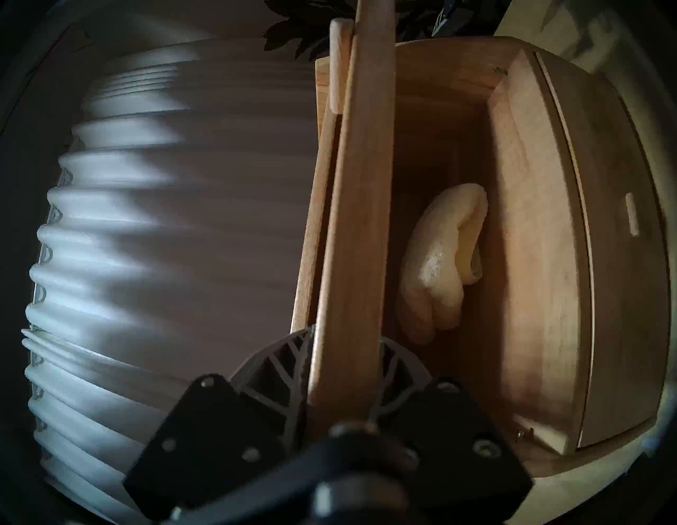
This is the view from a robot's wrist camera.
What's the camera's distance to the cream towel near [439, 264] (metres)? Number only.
0.262
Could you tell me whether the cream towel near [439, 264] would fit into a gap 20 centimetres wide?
Yes
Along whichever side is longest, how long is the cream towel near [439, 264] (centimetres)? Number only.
21.0
